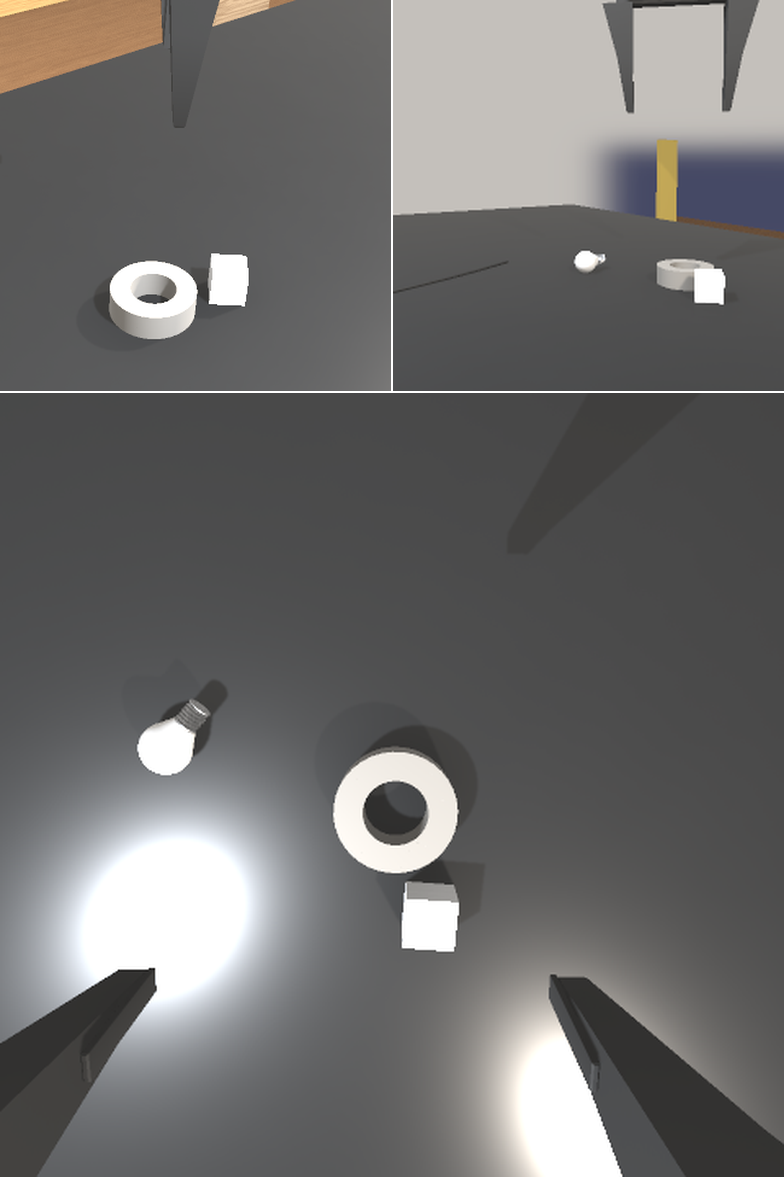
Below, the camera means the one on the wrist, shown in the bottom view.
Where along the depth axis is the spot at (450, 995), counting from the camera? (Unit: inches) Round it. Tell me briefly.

I'd estimate 14 in.

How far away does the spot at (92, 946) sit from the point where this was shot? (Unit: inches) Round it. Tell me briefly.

Depth: 13 in.

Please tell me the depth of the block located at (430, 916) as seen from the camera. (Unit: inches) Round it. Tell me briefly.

It's 12 in away.

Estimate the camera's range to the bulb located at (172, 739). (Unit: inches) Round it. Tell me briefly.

Maybe 12 in.

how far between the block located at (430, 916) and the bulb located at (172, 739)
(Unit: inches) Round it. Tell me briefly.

Around 6 in, point to point.

